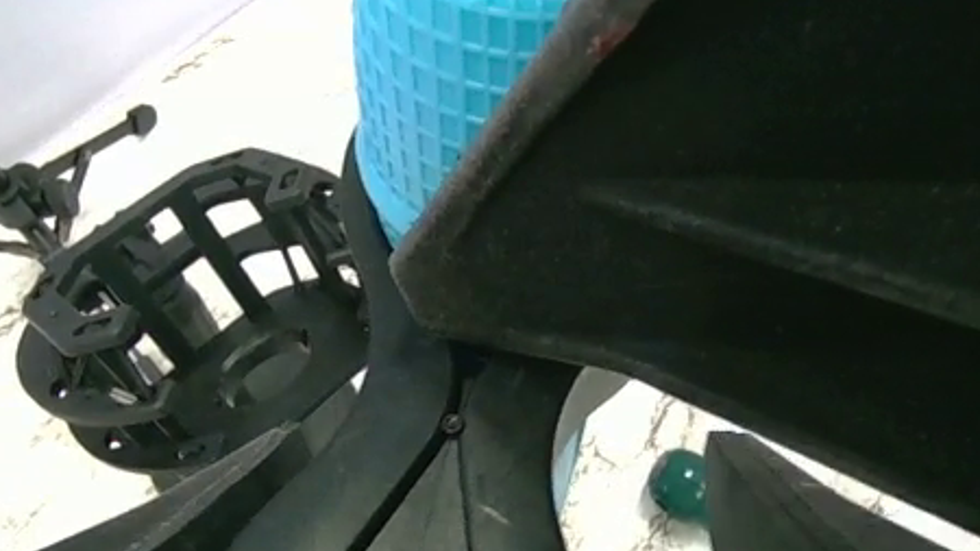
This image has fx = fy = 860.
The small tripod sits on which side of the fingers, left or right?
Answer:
left
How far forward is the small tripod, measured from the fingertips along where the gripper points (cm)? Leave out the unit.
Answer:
26.0
